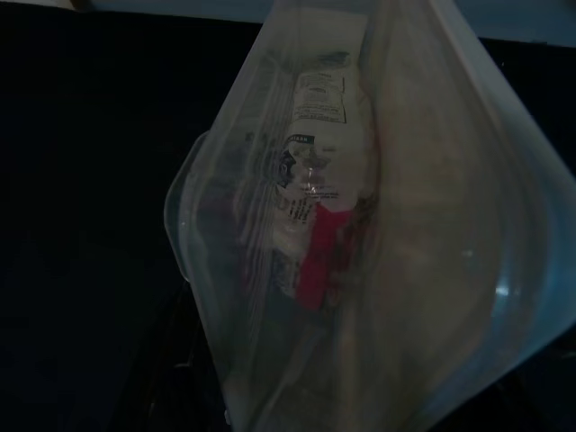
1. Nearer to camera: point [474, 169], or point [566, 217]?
point [566, 217]
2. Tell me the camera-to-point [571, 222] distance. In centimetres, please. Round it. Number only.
10
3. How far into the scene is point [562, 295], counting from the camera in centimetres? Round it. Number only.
9
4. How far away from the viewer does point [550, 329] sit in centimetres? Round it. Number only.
9
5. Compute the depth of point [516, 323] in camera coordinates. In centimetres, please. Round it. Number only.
9
